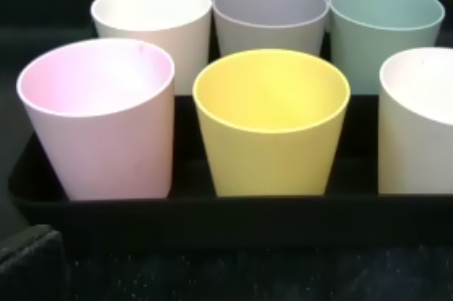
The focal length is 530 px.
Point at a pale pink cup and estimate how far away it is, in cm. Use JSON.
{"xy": [100, 117], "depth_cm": 23.7}
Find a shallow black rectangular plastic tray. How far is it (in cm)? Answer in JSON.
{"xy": [269, 213], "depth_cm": 26.8}
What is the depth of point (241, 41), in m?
0.33
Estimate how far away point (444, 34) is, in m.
0.50
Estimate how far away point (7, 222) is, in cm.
29.7
